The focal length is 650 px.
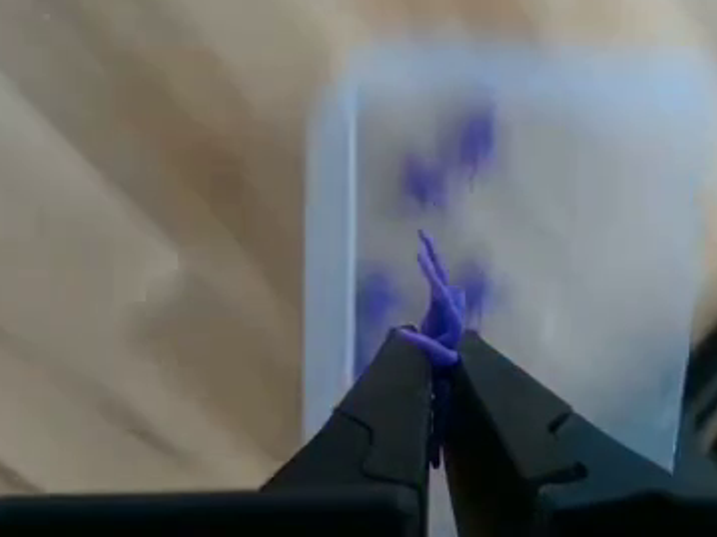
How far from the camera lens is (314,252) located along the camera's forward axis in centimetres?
24.3

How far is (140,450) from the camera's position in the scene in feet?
0.78

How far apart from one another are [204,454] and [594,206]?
194mm

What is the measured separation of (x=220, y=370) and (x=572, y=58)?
0.623 ft

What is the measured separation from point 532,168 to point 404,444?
221 millimetres

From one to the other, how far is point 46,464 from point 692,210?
0.30m

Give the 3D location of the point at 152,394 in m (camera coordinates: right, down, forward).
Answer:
(-0.073, 0.045, 0.235)

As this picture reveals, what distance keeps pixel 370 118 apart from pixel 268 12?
52mm

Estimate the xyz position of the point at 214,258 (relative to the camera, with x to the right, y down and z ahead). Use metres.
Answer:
(-0.051, -0.004, 0.232)

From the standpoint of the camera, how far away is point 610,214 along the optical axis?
0.29m

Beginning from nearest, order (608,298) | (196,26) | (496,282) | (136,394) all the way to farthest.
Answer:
(196,26), (136,394), (496,282), (608,298)

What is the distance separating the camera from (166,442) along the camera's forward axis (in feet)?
0.79

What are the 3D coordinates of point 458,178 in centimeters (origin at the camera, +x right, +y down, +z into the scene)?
(4.0, -3.6, 25.7)

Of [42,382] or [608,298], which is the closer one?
[42,382]

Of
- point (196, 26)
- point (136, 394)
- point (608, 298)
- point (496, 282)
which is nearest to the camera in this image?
point (196, 26)

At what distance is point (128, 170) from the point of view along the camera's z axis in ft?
0.71

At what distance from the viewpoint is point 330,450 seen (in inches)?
2.59

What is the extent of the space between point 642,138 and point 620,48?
1.66 inches

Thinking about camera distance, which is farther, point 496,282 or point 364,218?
point 496,282

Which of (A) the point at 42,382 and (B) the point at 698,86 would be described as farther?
(B) the point at 698,86

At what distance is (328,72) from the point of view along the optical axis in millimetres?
231

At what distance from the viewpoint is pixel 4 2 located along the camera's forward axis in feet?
0.63

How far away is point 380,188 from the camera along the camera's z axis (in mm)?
246
